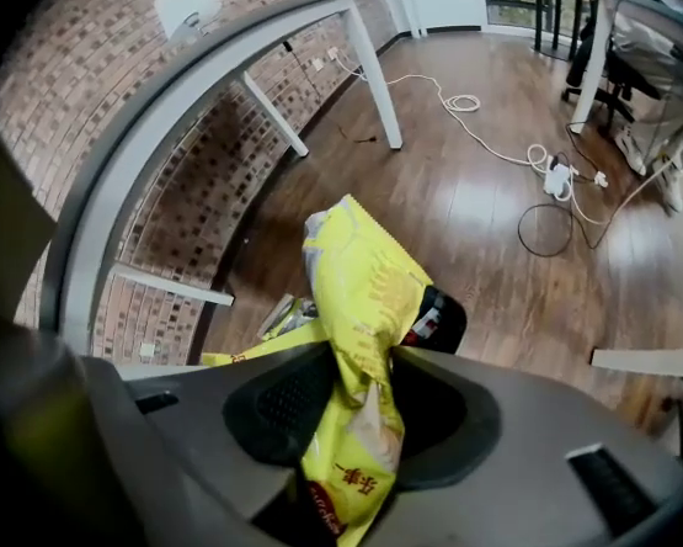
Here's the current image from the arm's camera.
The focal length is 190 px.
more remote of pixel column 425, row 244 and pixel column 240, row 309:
Pixel column 240, row 309
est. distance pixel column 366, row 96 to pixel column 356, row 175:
96 cm
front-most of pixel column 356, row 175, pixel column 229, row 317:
Pixel column 356, row 175
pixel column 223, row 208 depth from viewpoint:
102 cm
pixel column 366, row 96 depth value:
111 cm
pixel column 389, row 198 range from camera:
74 cm
